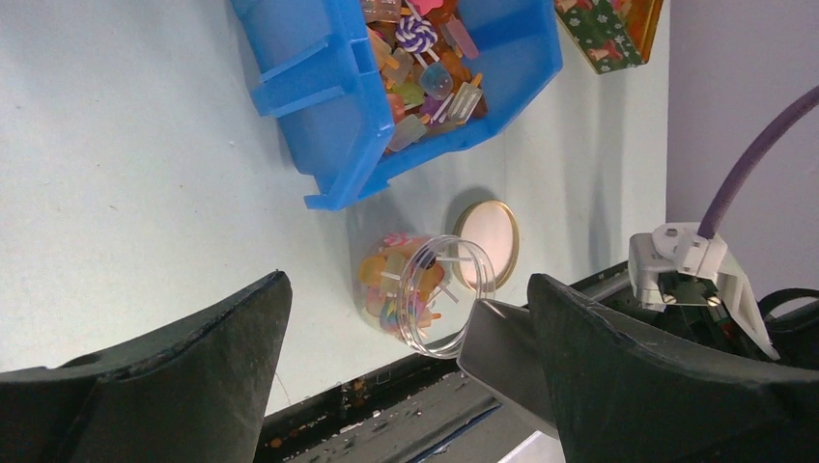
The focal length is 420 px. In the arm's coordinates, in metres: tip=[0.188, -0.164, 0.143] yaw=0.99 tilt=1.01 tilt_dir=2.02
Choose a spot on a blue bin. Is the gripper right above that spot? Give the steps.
Blue bin: pixel (320, 91)
Where the gripper would land: (262, 249)
Offset right in the picture ~ -0.003 m
Offset up in the picture ~ 0.078 m
Picture right, in the arm's axes = (cos(yaw), sin(yaw)) = (cos(0.99), sin(0.99)) = (0.549, 0.836)
Picture up, in the arm's axes = (-sin(yaw), cos(yaw)) = (-0.836, 0.549)
Move = offset right * picture right + offset up * picture up = -0.003 * (0.549, 0.836) + 0.078 * (-0.836, 0.549) = (-0.067, 0.040) m
New position = tip + move = (0.188, -0.164) + (-0.067, 0.040) = (0.121, -0.124) m
Distance to move = sqrt((-0.067)**2 + 0.040**2) = 0.078 m
Lined up (within 0.02 m)? 0.078 >= 0.02, so no
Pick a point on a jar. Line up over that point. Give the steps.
Jar: pixel (419, 294)
Where the gripper would land: (262, 249)
Offset right in the picture ~ 0.092 m
Offset up in the picture ~ -0.035 m
Picture right, in the arm's axes = (cos(yaw), sin(yaw)) = (cos(0.99), sin(0.99)) = (0.549, 0.836)
Picture up, in the arm's axes = (-sin(yaw), cos(yaw)) = (-0.836, 0.549)
Move = offset right * picture right + offset up * picture up = 0.092 * (0.549, 0.836) + (-0.035) * (-0.836, 0.549) = (0.080, 0.058) m
New position = tip + move = (0.188, -0.164) + (0.080, 0.058) = (0.268, -0.106) m
Distance to move = sqrt(0.080**2 + 0.058**2) = 0.099 m
Already lined up (within 0.02 m)? 0.099 >= 0.02, so no
